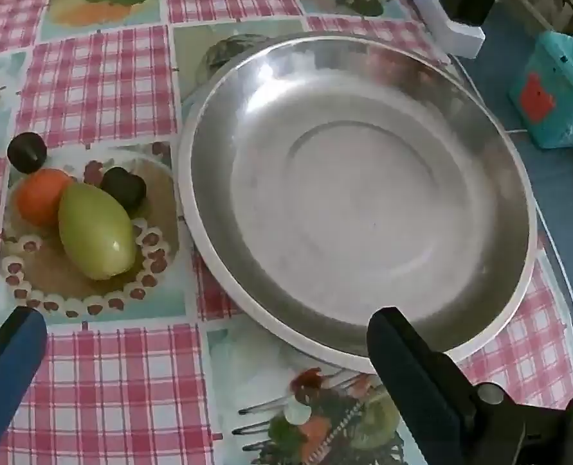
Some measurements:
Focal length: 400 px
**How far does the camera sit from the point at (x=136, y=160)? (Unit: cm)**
23.5 centimetres

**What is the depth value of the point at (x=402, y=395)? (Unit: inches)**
3.4 inches

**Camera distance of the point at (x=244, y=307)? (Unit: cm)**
17.6 centimetres

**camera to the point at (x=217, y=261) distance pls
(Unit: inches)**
7.2 inches

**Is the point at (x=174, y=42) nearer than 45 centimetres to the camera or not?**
Yep

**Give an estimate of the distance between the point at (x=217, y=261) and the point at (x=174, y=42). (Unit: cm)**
20.4 centimetres

